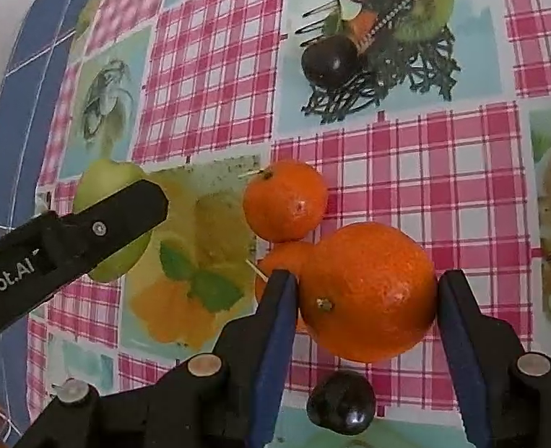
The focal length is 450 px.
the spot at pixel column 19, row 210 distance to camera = 42.2 centimetres
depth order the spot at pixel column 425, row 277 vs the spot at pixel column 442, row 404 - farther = the spot at pixel column 442, row 404
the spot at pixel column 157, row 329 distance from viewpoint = 25.5 centimetres
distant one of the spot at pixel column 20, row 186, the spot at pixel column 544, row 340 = the spot at pixel column 20, row 186
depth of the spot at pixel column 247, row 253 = 22.1 centimetres
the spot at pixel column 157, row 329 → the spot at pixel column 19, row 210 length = 27.5 centimetres
